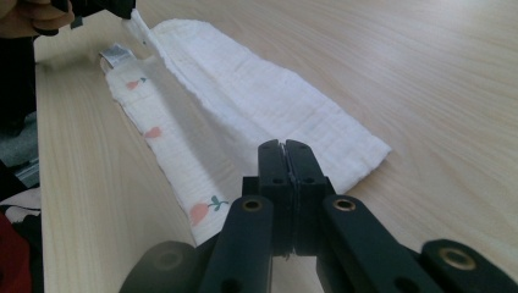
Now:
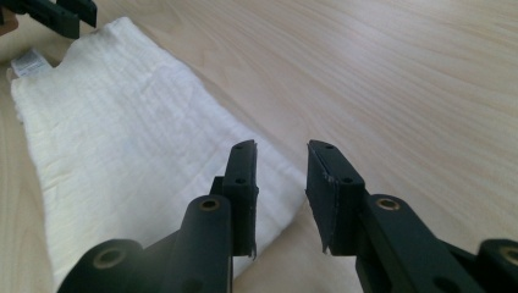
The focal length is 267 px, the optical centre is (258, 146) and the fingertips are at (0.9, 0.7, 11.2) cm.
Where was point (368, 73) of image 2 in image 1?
[409, 73]
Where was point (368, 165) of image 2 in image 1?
[416, 139]
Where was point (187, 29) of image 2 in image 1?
[247, 35]
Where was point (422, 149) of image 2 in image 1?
[461, 129]
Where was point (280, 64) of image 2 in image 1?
[334, 64]
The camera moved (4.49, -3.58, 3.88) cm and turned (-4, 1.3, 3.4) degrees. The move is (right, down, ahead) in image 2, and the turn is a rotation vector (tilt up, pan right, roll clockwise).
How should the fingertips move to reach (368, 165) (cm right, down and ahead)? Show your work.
Same point in image 1: (416, 139)
Lens distortion: small
Corrected for the turn = (416, 139) rotated by (4, -1.3, -3.4) degrees = (408, 111)
Parallax in y = 111 - 165 = -54 px
Pixels from centre = 111 - 146 = -35 px
Depth = (focal length * move down - pixels from centre * move ahead) / parallax = (267 * (-3.58) - (-35) * 3.88) / (-54) = (-955.86 - (-135.8)) / (-54) = -820.06 / (-54) = 15.2 cm
Right of the camera = (x - centre x) * depth / focal length = (368 - 258) * 15.2 / 267 = 6.3 cm
Down from the camera = (y - centre y) * depth / focal length = (165 - 146) * 15.2 / 267 = 1.1 cm
From the fingertips = (right, down, depth) - fingertips = (6.3, 1.1, 15.2) - (0.9, 0.7, 11.2) = (5.4, 0.4, 4.0) cm
Is that point where the fingertips would close? no
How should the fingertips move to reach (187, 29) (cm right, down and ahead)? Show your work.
Same point in image 1: (247, 35)
Lens distortion: small
Corrected for the turn = (247, 35) rotated by (4, -1.3, -3.4) degrees = (233, 13)
Parallax in x = 233 - 187 = 46 px
Pixels from centre = 233 - 258 = -25 px
Depth = (focal length * move right - pixels from centre * move ahead) / parallax = (267 * 4.49 - (-25) * 3.88) / 46 = (1198.83 - (-97)) / 46 = 1295.83 / 46 = 28.2 cm
Right of the camera = (x - centre x) * depth / focal length = (187 - 258) * 28.2 / 267 = -7.5 cm
Down from the camera = (y - centre y) * depth / focal length = (29 - 146) * 28.2 / 267 = -12.4 cm
From the fingertips = (right, down, depth) - fingertips = (-7.5, -12.4, 28.2) - (0.9, 0.7, 11.2) = (-8.4, -13.1, 17.0) cm
Is that point where the fingertips would close? no
